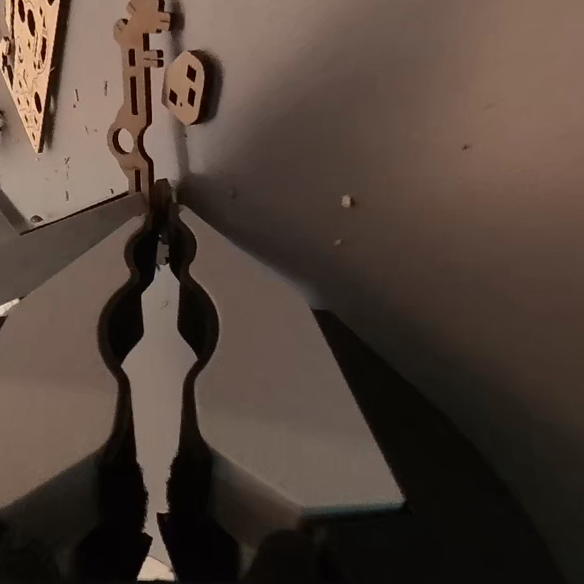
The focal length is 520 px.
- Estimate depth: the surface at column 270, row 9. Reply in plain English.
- It's 10.4 centimeters away.
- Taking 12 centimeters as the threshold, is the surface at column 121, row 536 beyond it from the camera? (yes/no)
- Yes
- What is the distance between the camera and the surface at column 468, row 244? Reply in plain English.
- The depth is 9.0 centimeters.
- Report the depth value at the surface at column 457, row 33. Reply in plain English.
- I'd estimate 8.0 centimeters.
